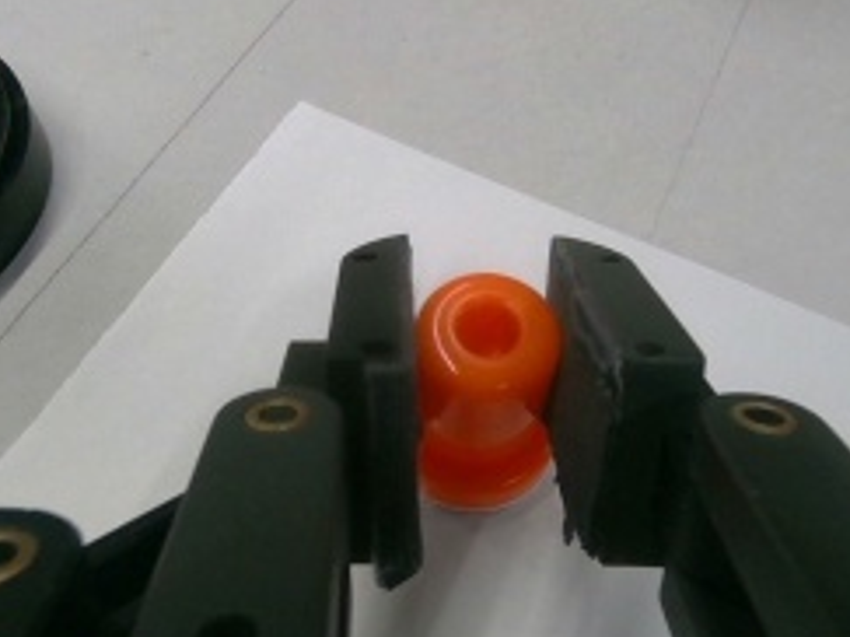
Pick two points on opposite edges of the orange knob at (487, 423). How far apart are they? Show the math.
Physical size ≈ 3.4 cm
Endpoints: (487, 274), (487, 509)
Size in pixels = 509 - 274 = 235 px
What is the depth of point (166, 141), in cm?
14.7
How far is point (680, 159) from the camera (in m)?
0.149
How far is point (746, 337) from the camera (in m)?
0.130
